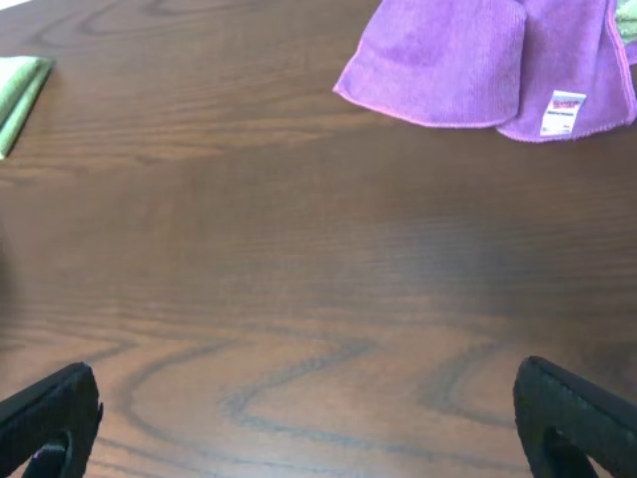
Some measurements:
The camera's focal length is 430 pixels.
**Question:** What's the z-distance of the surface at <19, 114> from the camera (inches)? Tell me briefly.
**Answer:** 19.7 inches, roughly.

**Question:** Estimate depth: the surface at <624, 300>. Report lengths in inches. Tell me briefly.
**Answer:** It's about 10.5 inches away.

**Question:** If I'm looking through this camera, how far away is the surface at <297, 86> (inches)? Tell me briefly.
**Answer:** Close to 16.1 inches.

